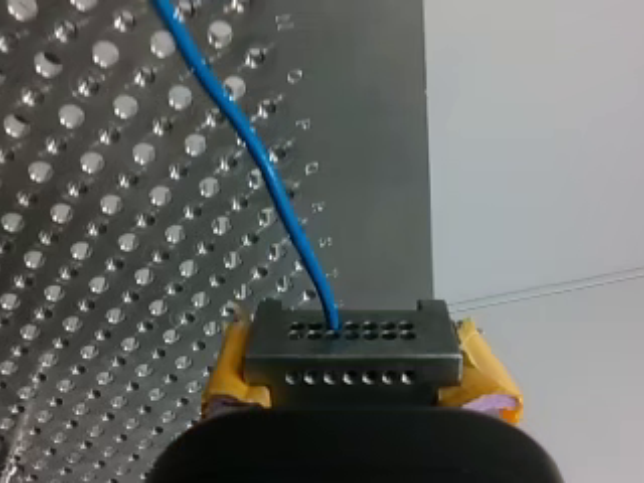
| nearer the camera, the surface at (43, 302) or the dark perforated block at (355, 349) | the dark perforated block at (355, 349) |
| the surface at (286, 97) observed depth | 9 in |
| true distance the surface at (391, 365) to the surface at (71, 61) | 6 in |
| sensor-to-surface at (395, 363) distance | 5 in |
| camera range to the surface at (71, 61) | 8 in |
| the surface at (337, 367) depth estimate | 5 in |
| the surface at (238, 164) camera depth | 10 in |
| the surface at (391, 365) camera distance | 5 in |
